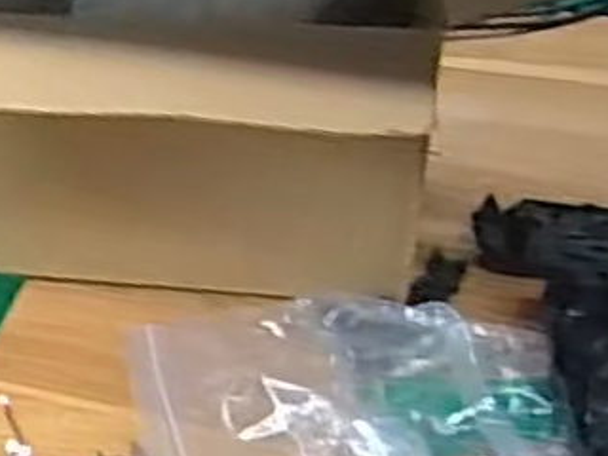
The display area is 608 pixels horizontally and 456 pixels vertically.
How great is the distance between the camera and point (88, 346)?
1.978 feet

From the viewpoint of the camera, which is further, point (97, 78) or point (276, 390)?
point (276, 390)

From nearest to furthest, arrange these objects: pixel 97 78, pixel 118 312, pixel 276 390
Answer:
pixel 97 78 → pixel 276 390 → pixel 118 312

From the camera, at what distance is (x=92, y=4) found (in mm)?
539

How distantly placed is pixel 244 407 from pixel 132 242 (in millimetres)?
114

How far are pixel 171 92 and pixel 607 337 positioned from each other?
246 millimetres

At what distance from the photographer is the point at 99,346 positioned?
0.60 m

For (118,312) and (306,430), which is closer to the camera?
(306,430)

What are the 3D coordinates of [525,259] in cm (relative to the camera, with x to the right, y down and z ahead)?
(11.6, 1.6, 65.1)

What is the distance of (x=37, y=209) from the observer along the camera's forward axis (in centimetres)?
59.9

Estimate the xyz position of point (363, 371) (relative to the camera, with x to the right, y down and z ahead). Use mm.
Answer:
(28, 69, 574)

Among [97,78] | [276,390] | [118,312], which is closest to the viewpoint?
[97,78]

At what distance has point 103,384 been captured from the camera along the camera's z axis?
1.923ft

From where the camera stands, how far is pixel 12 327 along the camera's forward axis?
60.6cm

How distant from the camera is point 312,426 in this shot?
1.796ft

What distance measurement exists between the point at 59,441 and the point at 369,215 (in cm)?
19.0

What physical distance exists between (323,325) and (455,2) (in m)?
0.17

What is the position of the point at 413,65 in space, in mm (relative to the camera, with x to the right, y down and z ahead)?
(46, -70, 506)

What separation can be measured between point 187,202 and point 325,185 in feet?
0.24

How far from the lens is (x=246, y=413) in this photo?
561 millimetres

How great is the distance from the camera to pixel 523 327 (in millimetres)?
613

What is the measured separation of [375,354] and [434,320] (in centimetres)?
3.2

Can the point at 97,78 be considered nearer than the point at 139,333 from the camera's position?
Yes
